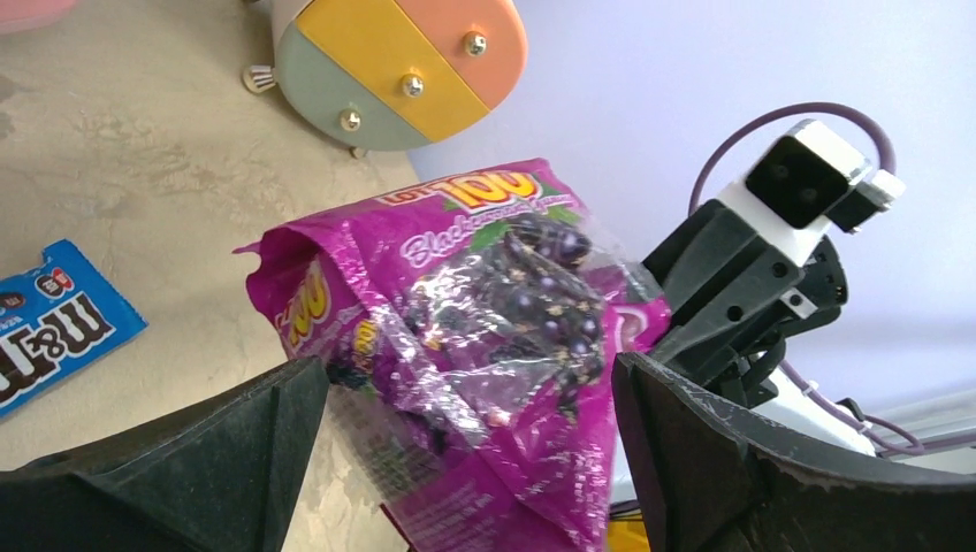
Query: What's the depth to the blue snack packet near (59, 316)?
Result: Maybe 25.2 cm.
